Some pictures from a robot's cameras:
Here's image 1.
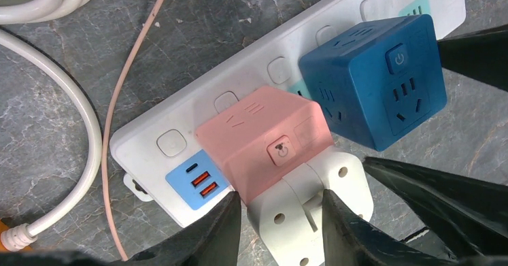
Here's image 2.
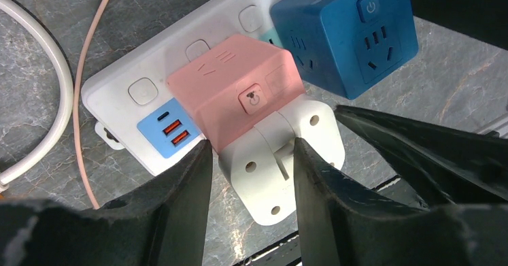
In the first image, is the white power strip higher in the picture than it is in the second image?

No

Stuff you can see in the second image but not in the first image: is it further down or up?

Down

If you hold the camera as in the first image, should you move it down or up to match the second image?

Down

